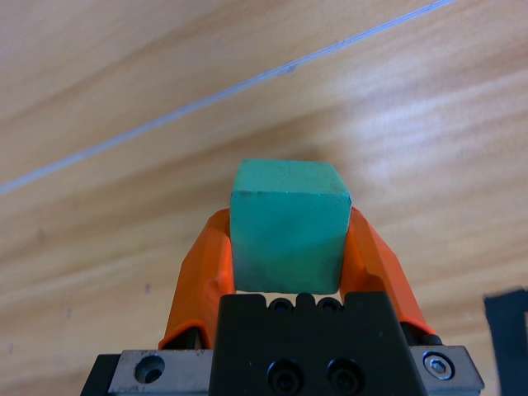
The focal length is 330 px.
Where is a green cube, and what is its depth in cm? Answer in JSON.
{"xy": [290, 205], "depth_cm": 10.8}
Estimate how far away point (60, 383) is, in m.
0.260
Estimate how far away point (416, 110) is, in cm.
14.3
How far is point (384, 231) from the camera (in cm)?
17.1
